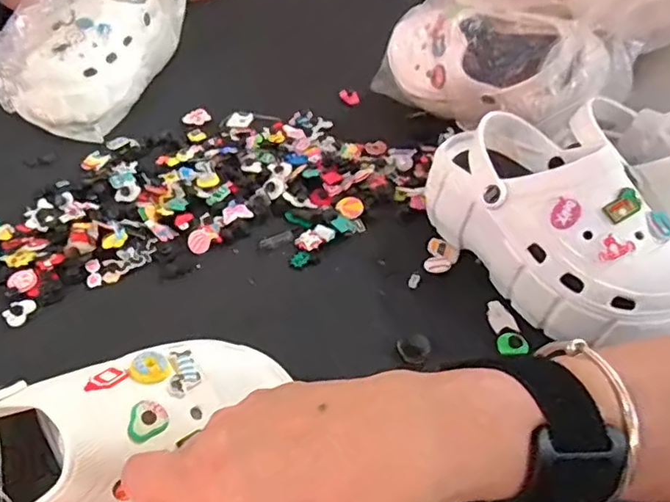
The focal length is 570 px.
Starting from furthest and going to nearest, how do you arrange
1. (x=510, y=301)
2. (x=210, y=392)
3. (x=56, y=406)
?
(x=510, y=301), (x=210, y=392), (x=56, y=406)

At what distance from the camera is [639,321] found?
0.439m

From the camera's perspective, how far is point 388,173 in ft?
2.156

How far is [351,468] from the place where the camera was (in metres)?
0.187

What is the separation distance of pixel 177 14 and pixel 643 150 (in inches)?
25.35

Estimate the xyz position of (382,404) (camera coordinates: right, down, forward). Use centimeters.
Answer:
(1.6, 5.5, 20.0)

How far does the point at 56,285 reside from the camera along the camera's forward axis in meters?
0.520

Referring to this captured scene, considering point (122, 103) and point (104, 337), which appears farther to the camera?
point (122, 103)

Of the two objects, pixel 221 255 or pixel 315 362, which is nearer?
pixel 315 362

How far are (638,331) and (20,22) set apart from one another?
2.760 ft

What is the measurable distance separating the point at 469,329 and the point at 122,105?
0.521 meters

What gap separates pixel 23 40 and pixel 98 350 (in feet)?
1.778

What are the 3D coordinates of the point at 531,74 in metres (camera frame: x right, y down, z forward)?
(0.180, -0.162, 0.571)

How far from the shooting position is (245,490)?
0.642 feet

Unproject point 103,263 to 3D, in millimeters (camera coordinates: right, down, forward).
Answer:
(-227, 14, 539)

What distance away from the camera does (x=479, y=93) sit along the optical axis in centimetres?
62.7

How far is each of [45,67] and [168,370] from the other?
52.0 cm

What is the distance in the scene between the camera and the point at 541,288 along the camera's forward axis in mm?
467

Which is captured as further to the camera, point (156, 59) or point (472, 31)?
point (156, 59)

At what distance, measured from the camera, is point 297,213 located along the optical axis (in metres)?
0.593

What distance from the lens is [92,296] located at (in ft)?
1.694

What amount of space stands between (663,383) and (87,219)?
0.521 m

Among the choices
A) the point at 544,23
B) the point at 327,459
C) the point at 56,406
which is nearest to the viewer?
the point at 327,459
